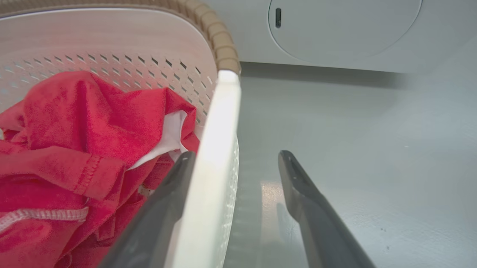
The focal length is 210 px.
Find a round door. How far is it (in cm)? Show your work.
Location: (346, 21)
Edges: (268, 23), (412, 23)
Size in the image = 412 − 268 = 144 px
Physical size ≈ 12.0 cm
Distance = focal length × physical size ÷ size in the image = 210 × 12.0 ÷ 144 = 17.5 cm
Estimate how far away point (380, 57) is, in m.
0.205
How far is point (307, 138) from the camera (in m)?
0.239
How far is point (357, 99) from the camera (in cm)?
24.0
